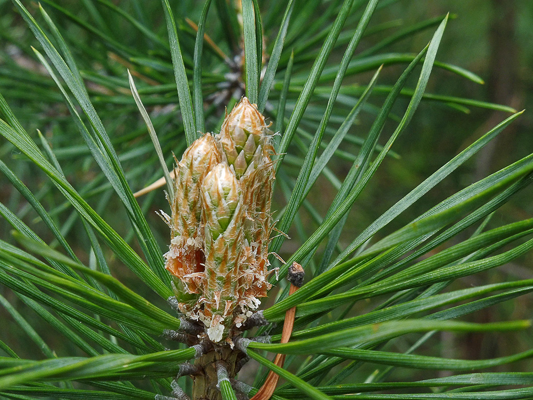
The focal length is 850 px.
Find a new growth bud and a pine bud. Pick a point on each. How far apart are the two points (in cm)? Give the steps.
New growth bud: at (223, 222), depth ≈ 10.5 cm
Pine bud: at (190, 220), depth ≈ 11.2 cm
Difference across the image ≈ 0.4 cm
Depth difference = 11.2 - 10.5 = 0.7 cm
Straight-line distance = √(difference across the image² + depth difference²) = √(0.4² + 0.7²) = 0.8 cm
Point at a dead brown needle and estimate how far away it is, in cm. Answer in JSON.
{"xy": [271, 376], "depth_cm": 11.2}
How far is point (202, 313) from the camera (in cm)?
11.6
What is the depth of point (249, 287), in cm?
11.7
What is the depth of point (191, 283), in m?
0.12
